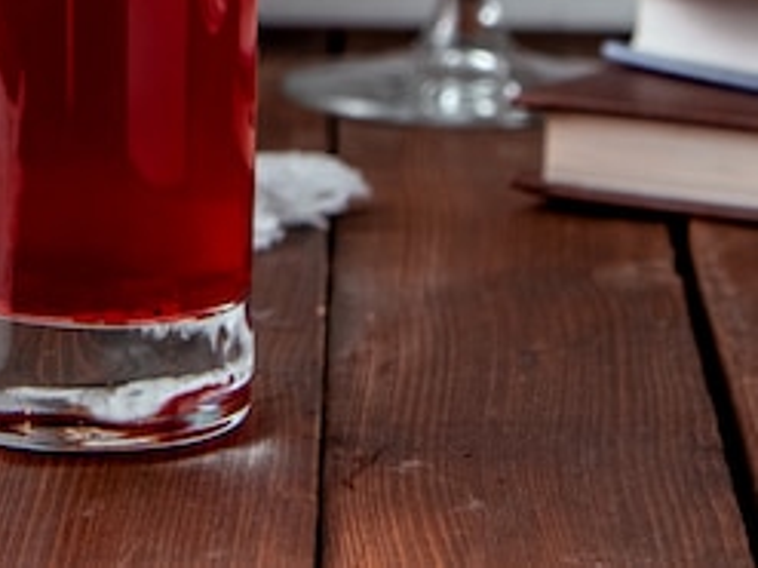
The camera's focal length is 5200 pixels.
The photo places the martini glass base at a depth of 115.9 centimeters.
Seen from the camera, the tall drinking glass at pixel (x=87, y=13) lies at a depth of 90.0 centimeters.
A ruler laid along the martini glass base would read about 6.8 centimeters.
